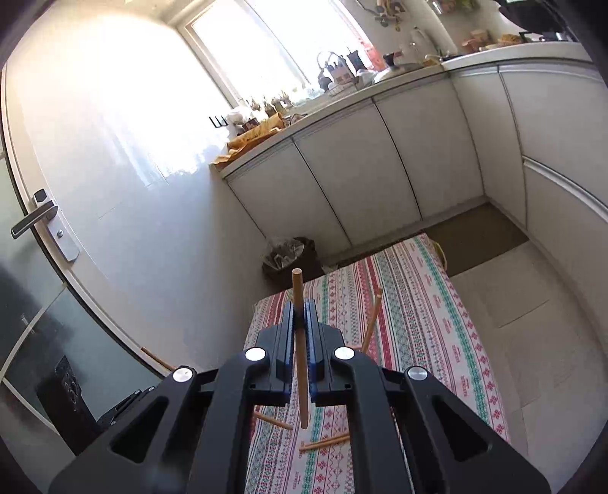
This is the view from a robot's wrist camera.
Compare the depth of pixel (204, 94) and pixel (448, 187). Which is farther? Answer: pixel (204, 94)
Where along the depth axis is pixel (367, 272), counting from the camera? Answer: 66.5 cm
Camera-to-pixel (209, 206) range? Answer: 94.6 cm
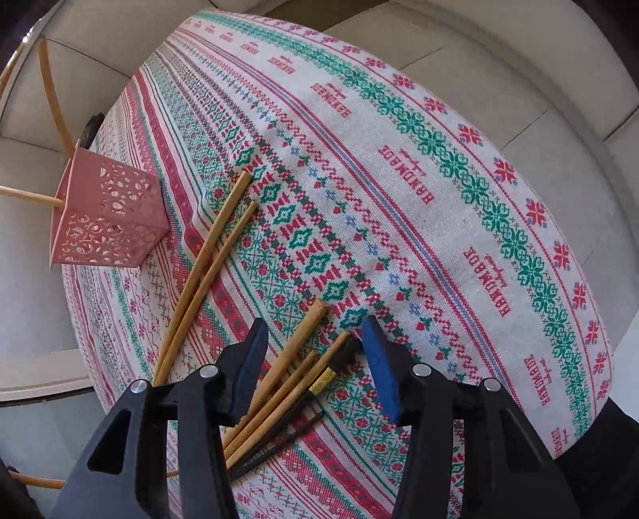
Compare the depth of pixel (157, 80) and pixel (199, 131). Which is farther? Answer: pixel (157, 80)
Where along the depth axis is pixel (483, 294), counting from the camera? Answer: 10.2 cm
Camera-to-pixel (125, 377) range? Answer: 21.6 cm
